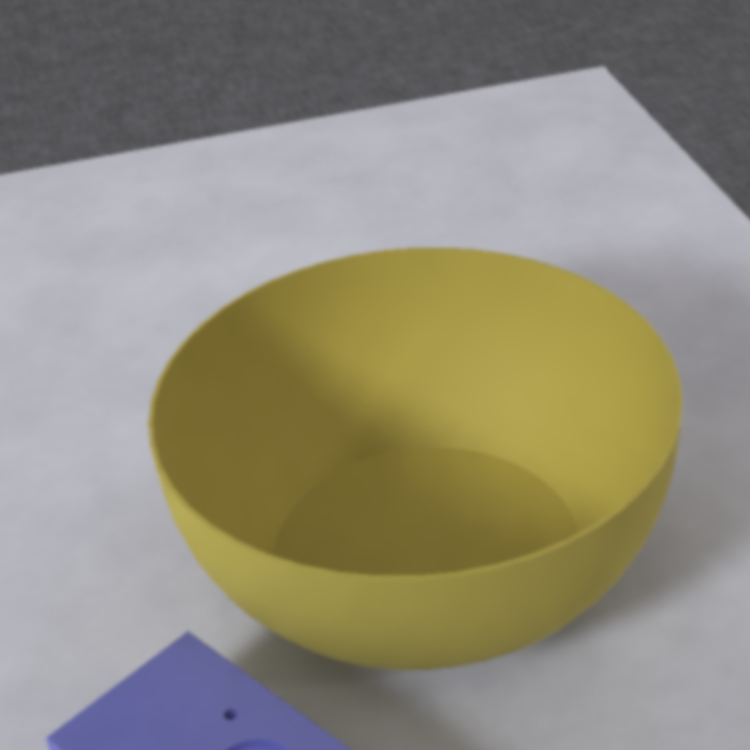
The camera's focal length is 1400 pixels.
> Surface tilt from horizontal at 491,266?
89°
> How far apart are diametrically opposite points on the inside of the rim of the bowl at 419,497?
8.3 inches
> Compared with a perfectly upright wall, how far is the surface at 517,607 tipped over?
7°
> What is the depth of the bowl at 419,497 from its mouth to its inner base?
3.5 inches
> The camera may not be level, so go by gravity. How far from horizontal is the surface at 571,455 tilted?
48°
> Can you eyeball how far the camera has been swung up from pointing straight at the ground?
53°
